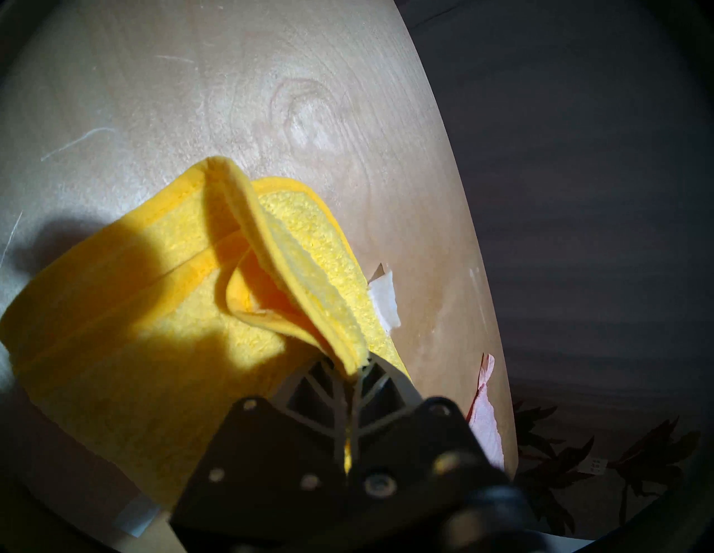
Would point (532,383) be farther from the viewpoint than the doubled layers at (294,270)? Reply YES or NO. YES.
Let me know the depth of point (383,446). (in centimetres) 6 centimetres.
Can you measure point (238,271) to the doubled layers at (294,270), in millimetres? 22 millimetres.
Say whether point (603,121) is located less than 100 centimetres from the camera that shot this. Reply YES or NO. YES.
